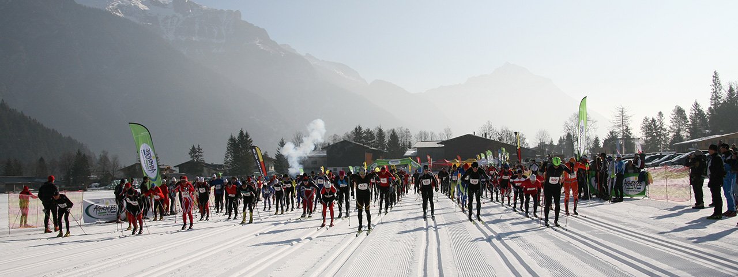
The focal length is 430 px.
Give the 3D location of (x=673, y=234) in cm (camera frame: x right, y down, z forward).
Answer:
(712, 225, 1018)

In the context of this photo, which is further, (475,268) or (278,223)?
(278,223)

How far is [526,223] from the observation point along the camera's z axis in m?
13.3

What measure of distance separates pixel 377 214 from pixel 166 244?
9.06 metres

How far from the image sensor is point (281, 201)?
2042 centimetres

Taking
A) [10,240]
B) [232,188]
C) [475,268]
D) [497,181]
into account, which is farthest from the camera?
[497,181]

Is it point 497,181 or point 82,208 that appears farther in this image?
point 497,181

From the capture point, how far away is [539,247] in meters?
9.35

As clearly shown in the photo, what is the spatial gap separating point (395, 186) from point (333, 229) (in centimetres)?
1324

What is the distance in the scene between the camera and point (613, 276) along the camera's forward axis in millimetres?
6773

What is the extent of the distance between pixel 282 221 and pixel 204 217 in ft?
18.2

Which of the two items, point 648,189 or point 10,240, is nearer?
point 10,240

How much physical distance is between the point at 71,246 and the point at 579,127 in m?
19.9

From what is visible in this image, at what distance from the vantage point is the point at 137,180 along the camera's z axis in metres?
79.0

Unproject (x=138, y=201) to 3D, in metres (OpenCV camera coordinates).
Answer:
(-7.72, 2.11, 14.53)

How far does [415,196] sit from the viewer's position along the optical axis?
109ft

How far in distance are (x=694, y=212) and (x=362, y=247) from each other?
36.7ft

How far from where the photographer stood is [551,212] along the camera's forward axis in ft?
52.3

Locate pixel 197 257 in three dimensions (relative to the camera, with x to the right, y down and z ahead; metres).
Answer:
(-3.68, 2.56, 9.34)

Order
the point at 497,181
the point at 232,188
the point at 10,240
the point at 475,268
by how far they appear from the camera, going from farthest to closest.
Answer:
1. the point at 497,181
2. the point at 232,188
3. the point at 10,240
4. the point at 475,268

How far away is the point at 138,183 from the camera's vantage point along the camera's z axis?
2589 inches

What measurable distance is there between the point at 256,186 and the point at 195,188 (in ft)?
27.6

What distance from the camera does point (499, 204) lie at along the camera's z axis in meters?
20.8
